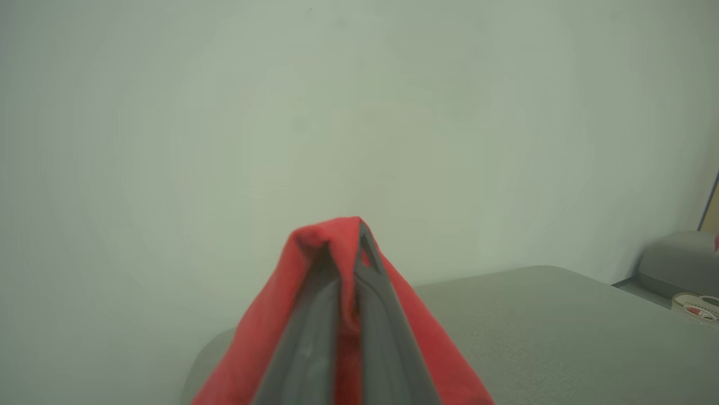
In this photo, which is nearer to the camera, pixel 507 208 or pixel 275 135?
pixel 275 135

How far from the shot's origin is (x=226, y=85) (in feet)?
1.363

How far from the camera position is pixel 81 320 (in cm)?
43.0

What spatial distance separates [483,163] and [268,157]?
477mm

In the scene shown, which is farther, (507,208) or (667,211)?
(667,211)

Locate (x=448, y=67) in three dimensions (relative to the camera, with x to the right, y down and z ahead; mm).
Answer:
(171, -311, 543)

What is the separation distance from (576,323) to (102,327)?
0.844 m

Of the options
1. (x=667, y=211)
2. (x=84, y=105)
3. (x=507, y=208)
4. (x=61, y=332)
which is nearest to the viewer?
(x=84, y=105)

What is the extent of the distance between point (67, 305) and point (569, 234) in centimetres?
120.4

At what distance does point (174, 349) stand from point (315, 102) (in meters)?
0.522

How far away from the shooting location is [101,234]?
40.9 cm

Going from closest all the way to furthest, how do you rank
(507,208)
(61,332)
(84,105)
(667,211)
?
(84,105)
(61,332)
(507,208)
(667,211)

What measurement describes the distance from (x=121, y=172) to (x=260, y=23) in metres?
0.302

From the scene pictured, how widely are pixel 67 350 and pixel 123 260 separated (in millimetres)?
189

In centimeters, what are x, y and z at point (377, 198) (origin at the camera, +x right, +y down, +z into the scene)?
(3.3, -5.5, 57.3)

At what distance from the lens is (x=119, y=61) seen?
35.6 cm

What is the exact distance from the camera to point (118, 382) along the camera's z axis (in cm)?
48.4

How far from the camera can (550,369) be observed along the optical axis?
395 millimetres

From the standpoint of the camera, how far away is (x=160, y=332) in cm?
48.9

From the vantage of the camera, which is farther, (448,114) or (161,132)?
(448,114)

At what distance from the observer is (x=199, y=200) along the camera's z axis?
0.450 m

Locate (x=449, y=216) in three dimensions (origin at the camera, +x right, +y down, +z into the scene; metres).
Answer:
(0.208, -0.020, 0.659)

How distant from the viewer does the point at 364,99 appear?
0.503m
